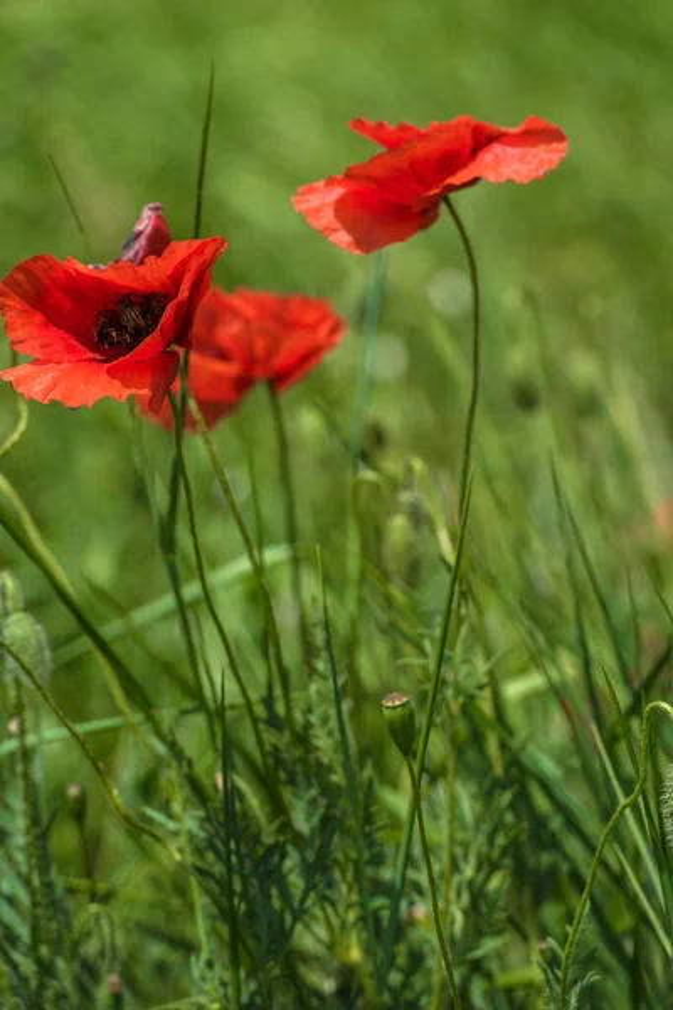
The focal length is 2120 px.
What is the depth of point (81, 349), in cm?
54.8
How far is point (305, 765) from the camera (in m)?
0.58
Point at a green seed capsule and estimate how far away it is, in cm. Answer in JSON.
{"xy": [401, 721], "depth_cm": 49.8}
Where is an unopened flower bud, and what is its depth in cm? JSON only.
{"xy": [402, 551], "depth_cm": 64.6}
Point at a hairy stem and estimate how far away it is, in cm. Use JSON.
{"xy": [475, 349], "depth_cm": 55.6}
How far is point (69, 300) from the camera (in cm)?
55.3
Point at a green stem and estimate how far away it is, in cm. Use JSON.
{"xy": [424, 741], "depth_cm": 50.7}
